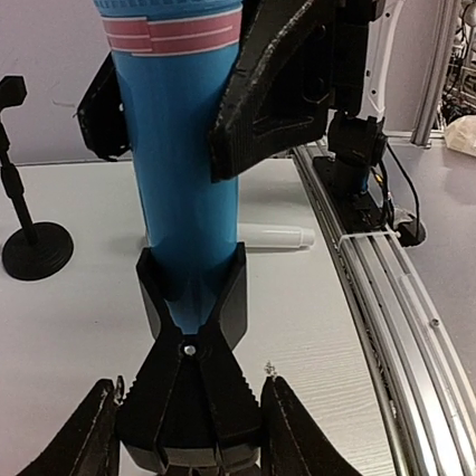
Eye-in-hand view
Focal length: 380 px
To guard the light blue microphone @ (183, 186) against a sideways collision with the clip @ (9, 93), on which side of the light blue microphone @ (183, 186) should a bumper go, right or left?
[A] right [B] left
B
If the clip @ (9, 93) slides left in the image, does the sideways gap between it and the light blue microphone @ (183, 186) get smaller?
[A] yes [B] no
B
